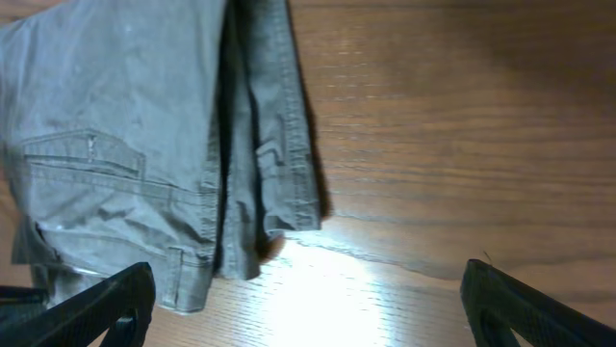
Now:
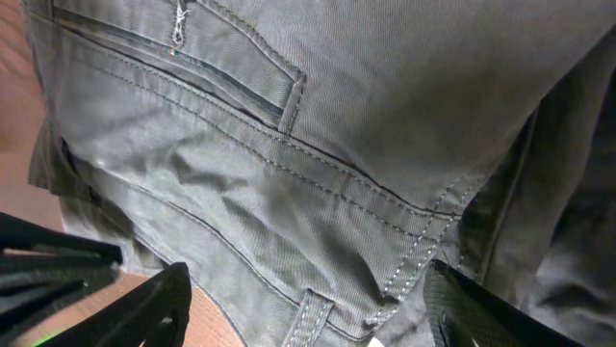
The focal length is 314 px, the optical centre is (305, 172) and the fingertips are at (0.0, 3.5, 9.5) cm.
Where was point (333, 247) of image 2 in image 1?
[174, 223]
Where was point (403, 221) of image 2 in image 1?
[194, 200]
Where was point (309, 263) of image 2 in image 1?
[167, 235]
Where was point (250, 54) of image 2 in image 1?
[123, 152]
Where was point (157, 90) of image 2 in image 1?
[86, 180]
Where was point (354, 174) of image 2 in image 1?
[172, 188]
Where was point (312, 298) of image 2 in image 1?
[171, 250]
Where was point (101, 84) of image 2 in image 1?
[55, 186]
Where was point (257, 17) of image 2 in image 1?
[123, 137]
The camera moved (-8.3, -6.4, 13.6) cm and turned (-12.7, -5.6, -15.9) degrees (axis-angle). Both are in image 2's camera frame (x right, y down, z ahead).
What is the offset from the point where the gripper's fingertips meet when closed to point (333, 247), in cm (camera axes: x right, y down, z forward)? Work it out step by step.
In image 1: (174, 223)
Lens distortion: small
Corrected for the turn = (174, 223) rotated by (12.7, 5.6, 15.9) degrees = (209, 121)
Parallax in y = 121 - 247 = -126 px
Pixels from centre = 121 - 172 = -51 px
Depth = (focal length × move down - pixels from centre × move ahead) / parallax = (314 × (-6.4) - (-51) × 13.6) / (-126) = (-2009.6 - (-693.6)) / (-126) = -1316 / (-126) = 10.4 cm
Right of the camera = (x - centre x) × depth / focal length = (333 - 305) × 10.4 / 314 = 0.9 cm
Down from the camera = (y - centre y) × depth / focal length = (247 - 172) × 10.4 / 314 = 2.5 cm
From the fingertips = (right, down, depth) - fingertips = (0.9, 2.5, 10.4) - (0.0, 3.5, 9.5) = (0.9, -1.0, 0.9) cm
Between the fingers? maybe
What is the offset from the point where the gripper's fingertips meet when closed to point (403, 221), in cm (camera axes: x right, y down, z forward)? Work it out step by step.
In image 1: (194, 200)
Lens distortion: small
Corrected for the turn = (194, 200) rotated by (12.7, 5.6, 15.9) degrees = (232, 104)
Parallax in x = 232 - 403 = -171 px
Pixels from centre = 232 - 305 = -73 px
Depth = (focal length × move right - pixels from centre × move ahead) / parallax = (314 × (-8.3) - (-73) × 13.6) / (-171) = (-2606.2 - (-992.8)) / (-171) = -1613.4 / (-171) = 9.4 cm
Right of the camera = (x - centre x) × depth / focal length = (403 - 305) × 9.4 / 314 = 2.9 cm
Down from the camera = (y - centre y) × depth / focal length = (221 - 172) × 9.4 / 314 = 1.5 cm
From the fingertips = (right, down, depth) - fingertips = (2.9, 1.5, 9.4) - (0.0, 3.5, 9.5) = (2.9, -2.0, -0.1) cm
Between the fingers? no
